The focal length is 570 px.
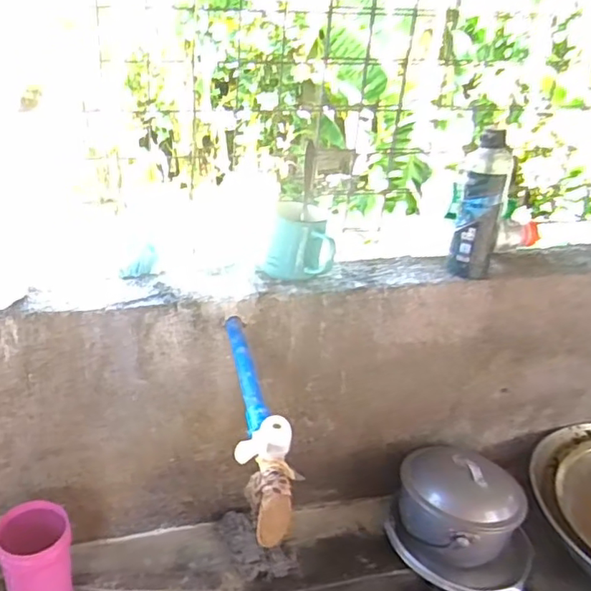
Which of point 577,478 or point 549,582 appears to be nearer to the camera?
point 549,582

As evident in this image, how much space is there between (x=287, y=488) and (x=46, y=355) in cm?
33.2

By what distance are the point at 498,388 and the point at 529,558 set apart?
0.242 meters

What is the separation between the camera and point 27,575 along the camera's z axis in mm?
639

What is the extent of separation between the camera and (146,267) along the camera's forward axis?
0.744m

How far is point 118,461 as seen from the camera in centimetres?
74.8

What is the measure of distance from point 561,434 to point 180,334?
0.670m

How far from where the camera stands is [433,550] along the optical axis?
833mm

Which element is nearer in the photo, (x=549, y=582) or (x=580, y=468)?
(x=549, y=582)

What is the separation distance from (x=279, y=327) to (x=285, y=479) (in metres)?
0.254

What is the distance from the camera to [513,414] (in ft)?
3.135

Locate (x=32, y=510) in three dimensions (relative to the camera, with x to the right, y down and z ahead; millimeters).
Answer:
(-322, 262, 650)

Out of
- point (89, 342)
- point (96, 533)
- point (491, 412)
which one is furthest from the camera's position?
point (491, 412)

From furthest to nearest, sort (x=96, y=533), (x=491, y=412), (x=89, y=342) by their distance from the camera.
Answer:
(x=491, y=412) > (x=96, y=533) > (x=89, y=342)

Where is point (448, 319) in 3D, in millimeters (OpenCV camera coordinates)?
(205, 34, 831)

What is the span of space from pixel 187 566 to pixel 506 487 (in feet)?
1.527

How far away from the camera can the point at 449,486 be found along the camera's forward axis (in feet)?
2.706

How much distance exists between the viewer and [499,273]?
2.731 feet

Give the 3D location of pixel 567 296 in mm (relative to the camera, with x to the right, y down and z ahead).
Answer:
(379, 3, 880)

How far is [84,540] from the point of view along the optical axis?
0.780 metres

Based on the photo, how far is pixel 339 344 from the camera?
0.785 m

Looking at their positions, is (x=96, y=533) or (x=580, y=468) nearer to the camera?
(x=96, y=533)

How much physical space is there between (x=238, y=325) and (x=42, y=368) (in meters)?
0.243
